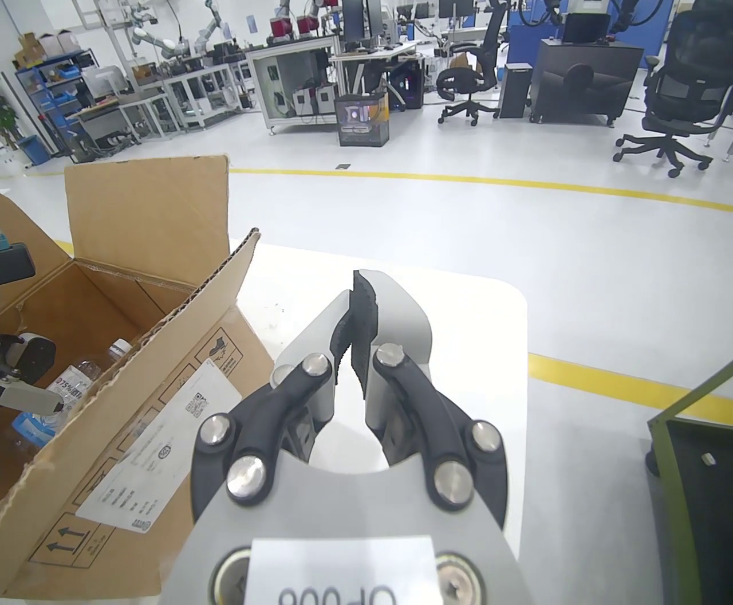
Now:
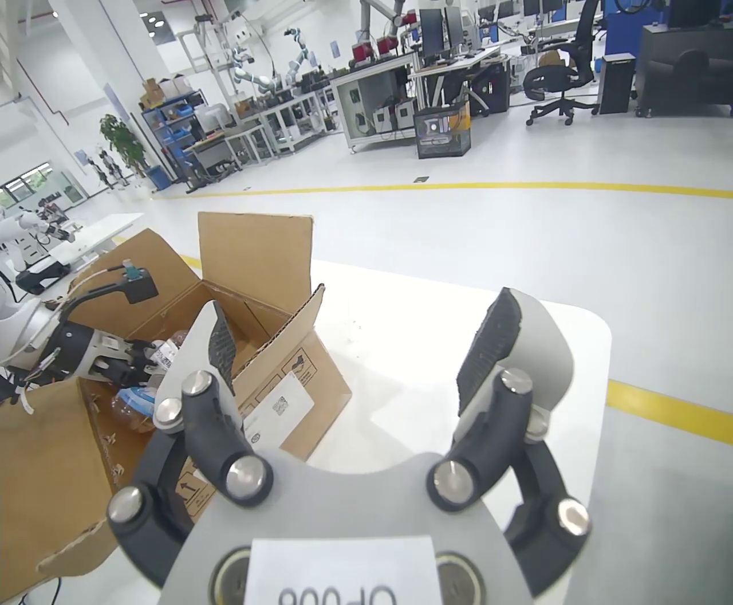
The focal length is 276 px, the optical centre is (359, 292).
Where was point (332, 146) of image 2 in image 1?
[249, 125]
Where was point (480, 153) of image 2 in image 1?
[397, 145]
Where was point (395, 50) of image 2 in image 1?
[316, 31]
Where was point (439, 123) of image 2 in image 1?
[360, 111]
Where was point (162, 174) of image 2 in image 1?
[39, 146]
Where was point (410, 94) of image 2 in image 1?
[331, 79]
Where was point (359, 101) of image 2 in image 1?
[277, 79]
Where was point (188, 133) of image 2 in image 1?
[73, 98]
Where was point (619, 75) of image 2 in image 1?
[517, 84]
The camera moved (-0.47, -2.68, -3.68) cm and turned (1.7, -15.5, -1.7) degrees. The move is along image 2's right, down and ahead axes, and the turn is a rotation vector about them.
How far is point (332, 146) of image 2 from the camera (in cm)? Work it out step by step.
Same point in image 1: (249, 125)
Lens distortion: small
Corrected for the turn = (249, 125) rotated by (-1.7, 15.5, 1.7) degrees = (334, 144)
Disparity in x = 334 - 332 = 2 px, too small to triangulate
Depth: about 426.6 cm
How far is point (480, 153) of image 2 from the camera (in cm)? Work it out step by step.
Same point in image 1: (397, 145)
Lens distortion: small
Corrected for the turn = (397, 145) rotated by (-1.7, 15.5, 1.7) degrees = (481, 147)
Disparity in y = 147 - 153 = -6 px, too small to triangulate
Depth: about 249.7 cm
